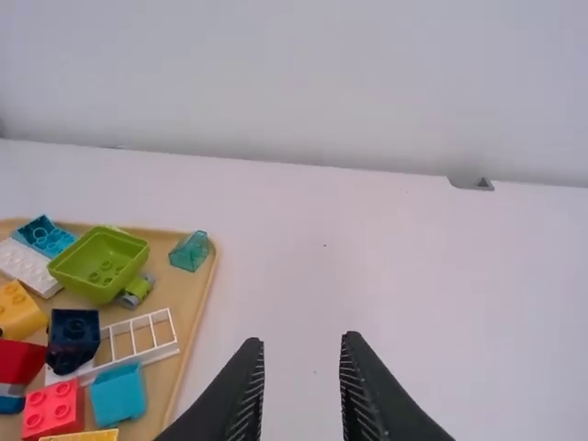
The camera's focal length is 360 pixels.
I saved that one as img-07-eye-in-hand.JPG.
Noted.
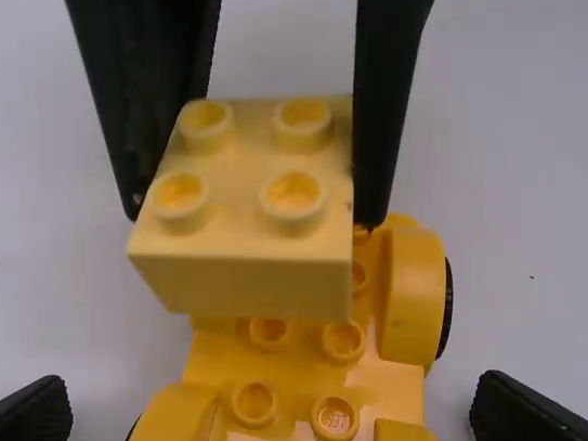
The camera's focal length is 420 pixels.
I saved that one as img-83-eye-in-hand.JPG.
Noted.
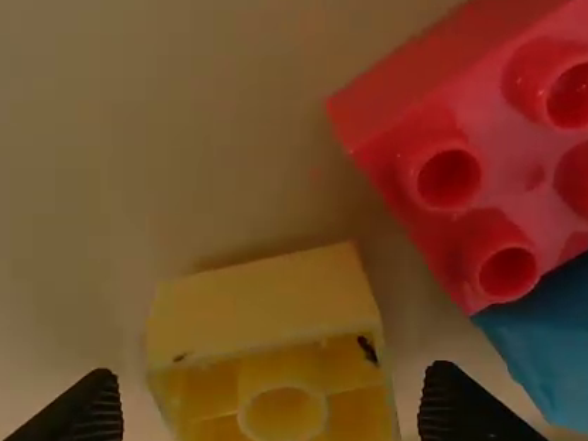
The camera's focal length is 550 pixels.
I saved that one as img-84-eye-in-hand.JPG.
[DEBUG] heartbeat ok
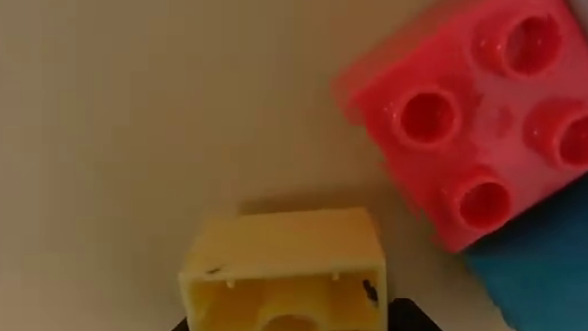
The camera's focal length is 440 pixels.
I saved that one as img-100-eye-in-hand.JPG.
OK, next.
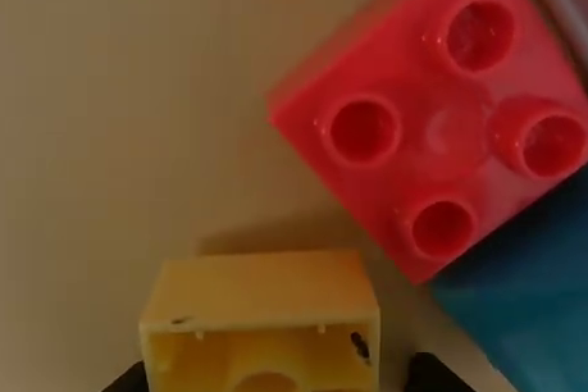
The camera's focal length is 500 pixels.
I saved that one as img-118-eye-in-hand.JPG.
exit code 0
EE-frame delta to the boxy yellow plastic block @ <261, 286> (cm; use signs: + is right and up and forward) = (-0.4, 2.9, -0.9)
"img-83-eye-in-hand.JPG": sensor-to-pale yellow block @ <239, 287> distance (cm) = 6.5
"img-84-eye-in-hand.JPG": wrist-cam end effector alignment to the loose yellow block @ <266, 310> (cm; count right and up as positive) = (-0.1, 2.2)
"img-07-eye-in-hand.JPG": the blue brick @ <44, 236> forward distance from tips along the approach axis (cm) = 26.9
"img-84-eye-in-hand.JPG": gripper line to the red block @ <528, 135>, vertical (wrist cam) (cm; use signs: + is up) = 5.0
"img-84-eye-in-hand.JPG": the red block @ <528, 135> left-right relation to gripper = right
